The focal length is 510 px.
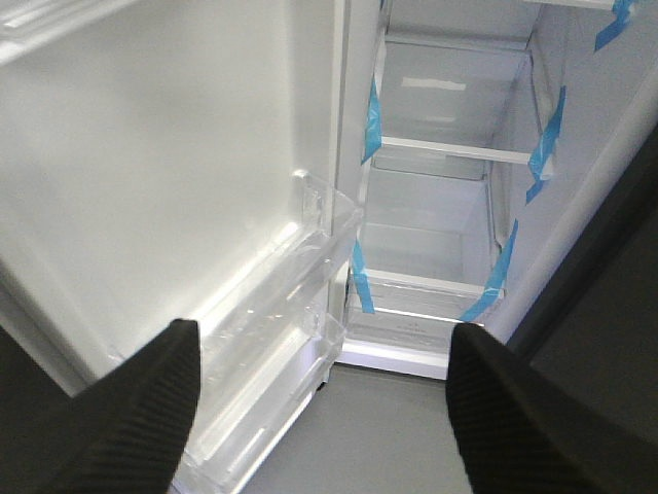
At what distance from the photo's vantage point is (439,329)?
106.7 cm

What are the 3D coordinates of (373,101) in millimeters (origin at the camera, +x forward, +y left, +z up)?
(759, -70, 192)

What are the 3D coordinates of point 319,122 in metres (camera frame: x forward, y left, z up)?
(0.544, 0.008, 0.114)

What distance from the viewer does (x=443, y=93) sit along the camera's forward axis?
3.672 ft

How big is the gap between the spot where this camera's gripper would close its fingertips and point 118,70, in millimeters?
363

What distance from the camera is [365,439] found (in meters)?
1.111

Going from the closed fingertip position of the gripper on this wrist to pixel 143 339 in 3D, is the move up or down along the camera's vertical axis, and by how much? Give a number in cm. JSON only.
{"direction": "down", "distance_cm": 9.7}

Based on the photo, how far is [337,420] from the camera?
113.9 centimetres

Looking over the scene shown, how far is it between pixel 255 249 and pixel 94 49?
21.9 cm

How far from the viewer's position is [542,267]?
2.643 ft

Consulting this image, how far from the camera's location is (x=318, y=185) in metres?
0.630

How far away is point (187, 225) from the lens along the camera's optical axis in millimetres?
545

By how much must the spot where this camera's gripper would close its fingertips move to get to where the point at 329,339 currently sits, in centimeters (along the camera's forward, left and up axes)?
(93.6, -0.6, -19.8)

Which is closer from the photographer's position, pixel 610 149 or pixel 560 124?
pixel 610 149

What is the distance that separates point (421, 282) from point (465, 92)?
449 mm

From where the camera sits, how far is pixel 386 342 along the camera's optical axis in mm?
1143

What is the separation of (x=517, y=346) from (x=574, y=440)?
922 millimetres

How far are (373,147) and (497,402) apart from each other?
2.353ft

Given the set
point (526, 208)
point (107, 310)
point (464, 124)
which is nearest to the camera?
point (107, 310)

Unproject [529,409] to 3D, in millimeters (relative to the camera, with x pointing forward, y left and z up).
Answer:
(81, -32, -28)

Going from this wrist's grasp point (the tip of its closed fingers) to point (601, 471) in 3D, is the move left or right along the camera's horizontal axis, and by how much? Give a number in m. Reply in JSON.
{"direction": "right", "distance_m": 0.034}

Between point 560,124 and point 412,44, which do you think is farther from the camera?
point 412,44

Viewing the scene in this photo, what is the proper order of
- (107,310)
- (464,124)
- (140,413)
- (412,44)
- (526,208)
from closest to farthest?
(140,413) → (107,310) → (526,208) → (412,44) → (464,124)

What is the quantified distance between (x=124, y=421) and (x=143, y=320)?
349 mm

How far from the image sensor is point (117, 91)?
0.414 metres

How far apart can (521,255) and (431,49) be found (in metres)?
0.466
